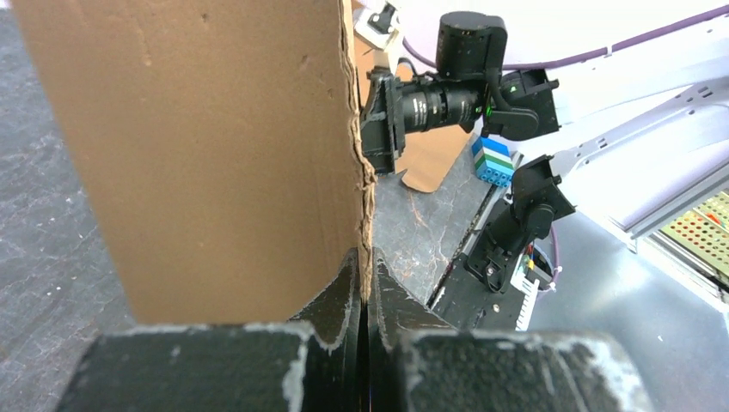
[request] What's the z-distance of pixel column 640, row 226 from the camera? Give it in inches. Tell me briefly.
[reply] It's about 29.8 inches away.
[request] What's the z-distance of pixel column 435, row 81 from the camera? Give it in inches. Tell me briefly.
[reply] It's about 16.2 inches away.
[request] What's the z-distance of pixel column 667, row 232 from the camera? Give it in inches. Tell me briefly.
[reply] It's about 32.7 inches away.
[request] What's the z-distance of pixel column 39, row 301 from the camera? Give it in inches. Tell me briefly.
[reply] It's about 12.4 inches away.
